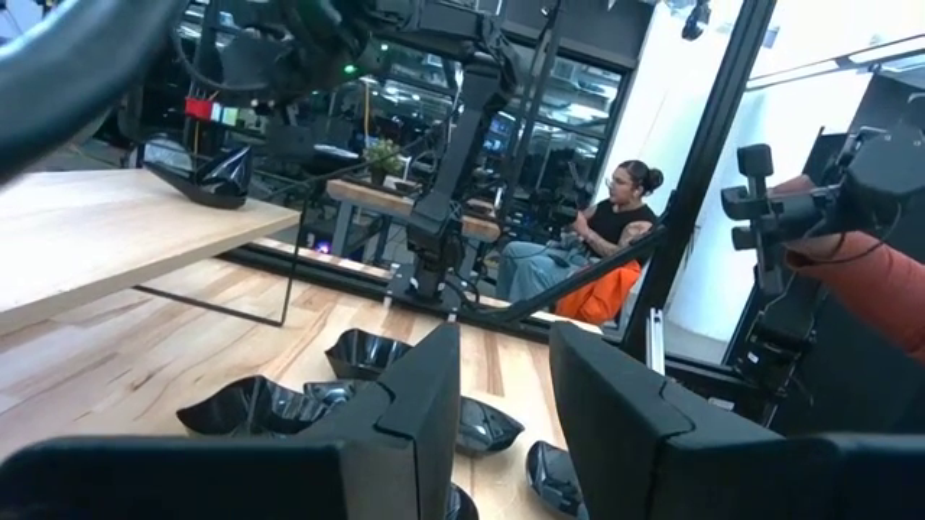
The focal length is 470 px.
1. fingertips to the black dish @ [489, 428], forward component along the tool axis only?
27.3 centimeters in the pointing direction.
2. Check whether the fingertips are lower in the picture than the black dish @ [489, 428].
No.
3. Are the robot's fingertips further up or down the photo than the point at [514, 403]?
In the photo, the robot's fingertips appear further up.
